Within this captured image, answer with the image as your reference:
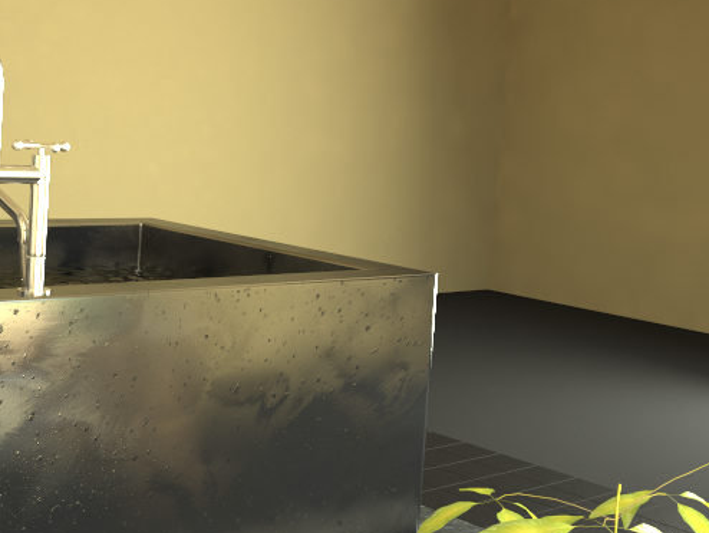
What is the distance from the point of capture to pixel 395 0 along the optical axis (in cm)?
715

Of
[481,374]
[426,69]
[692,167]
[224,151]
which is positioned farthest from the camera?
[426,69]

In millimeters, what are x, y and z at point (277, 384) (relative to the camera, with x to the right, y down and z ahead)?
(-145, 223, 2435)

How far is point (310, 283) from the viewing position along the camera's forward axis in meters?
2.46

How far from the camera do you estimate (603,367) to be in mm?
5761

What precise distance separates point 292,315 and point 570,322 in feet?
15.5

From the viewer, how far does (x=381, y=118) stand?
23.6 feet

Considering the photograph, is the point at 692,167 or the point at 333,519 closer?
the point at 333,519

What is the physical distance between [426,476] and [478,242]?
13.7 feet

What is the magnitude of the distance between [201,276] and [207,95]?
334cm

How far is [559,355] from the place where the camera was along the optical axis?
5.97 meters

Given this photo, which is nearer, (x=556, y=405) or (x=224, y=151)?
(x=556, y=405)

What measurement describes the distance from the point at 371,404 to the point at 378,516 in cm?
25

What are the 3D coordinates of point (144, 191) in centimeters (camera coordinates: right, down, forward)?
(-102, -36, 618)

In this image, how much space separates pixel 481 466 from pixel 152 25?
3047mm

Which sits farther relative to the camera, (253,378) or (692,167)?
(692,167)

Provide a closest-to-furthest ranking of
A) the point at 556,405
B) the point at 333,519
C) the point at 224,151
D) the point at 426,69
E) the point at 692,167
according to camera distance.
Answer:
the point at 333,519
the point at 556,405
the point at 224,151
the point at 692,167
the point at 426,69

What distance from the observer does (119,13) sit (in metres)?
5.94

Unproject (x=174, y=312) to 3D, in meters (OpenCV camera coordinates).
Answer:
(-0.32, 0.08, 2.25)

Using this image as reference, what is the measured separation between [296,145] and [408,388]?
423 centimetres

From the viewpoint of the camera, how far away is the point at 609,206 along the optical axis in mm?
7349

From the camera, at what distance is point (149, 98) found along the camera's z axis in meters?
6.13

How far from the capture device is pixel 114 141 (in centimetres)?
602
